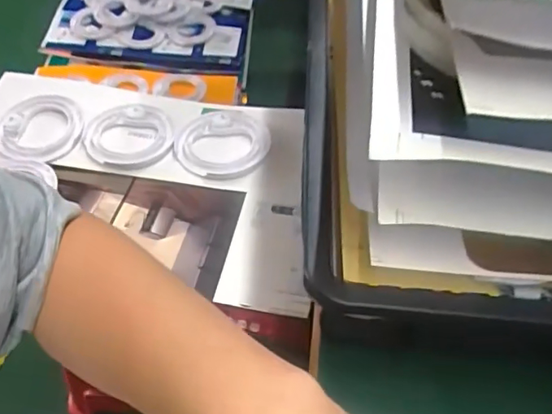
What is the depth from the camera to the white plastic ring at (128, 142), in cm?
76.4
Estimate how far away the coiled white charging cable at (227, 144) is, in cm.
74.9
